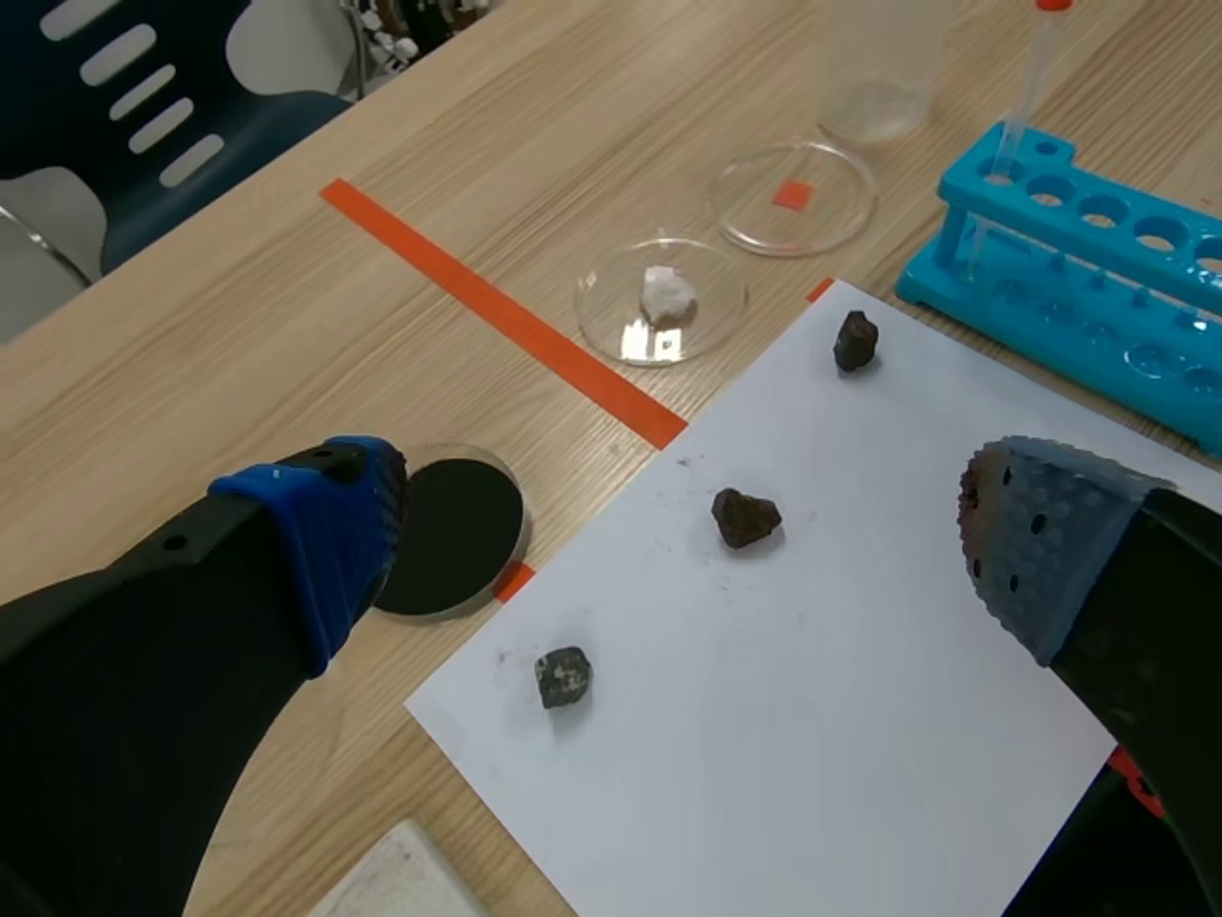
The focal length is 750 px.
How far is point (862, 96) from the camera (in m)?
0.426
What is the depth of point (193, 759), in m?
0.075
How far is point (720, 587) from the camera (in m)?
0.315
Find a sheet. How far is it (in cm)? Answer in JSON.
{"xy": [821, 726], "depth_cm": 28.1}
